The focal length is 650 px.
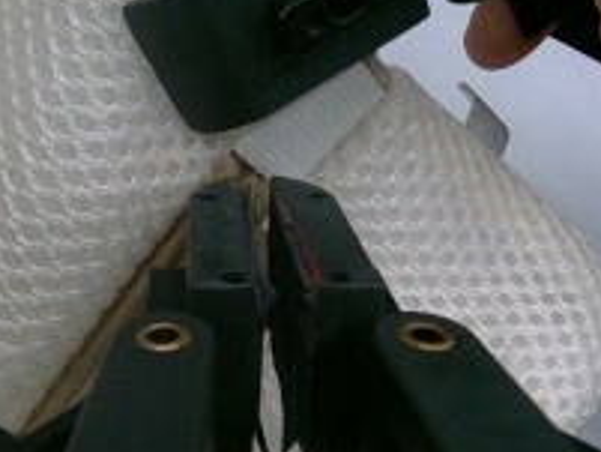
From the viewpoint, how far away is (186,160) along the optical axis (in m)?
0.130

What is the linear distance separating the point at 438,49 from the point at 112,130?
0.785 feet

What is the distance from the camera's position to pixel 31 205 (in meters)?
0.127

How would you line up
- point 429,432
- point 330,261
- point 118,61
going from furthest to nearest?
point 118,61
point 330,261
point 429,432

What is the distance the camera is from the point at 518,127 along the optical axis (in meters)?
0.314

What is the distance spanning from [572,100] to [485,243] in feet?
0.755

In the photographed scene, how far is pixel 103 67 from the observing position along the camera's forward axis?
0.410 feet

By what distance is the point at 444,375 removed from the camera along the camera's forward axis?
0.067m

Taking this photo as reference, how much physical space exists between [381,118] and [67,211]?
2.75 inches

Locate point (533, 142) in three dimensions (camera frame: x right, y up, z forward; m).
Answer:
(0.102, 0.038, 0.310)

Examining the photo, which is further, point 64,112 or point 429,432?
point 64,112

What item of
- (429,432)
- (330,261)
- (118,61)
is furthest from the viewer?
(118,61)

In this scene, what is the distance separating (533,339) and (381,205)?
0.134ft

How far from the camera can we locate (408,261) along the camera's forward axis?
142mm

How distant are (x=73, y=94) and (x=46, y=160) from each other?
0.57 inches

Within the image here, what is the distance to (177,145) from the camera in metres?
0.129

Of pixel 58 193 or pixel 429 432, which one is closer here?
pixel 429 432

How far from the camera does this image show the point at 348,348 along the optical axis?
3.12 inches

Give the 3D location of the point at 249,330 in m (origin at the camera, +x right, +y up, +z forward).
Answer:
(-0.006, -0.013, 0.079)

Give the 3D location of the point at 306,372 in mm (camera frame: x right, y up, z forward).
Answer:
(0, -18, 80)

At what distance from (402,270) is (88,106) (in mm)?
73

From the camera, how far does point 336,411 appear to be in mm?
81
